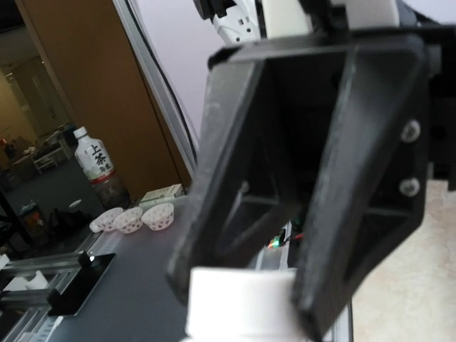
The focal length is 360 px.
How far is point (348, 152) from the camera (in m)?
0.084
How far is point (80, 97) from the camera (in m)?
1.425
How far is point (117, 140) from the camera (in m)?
1.477
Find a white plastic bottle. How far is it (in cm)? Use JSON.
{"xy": [90, 153], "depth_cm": 84.1}
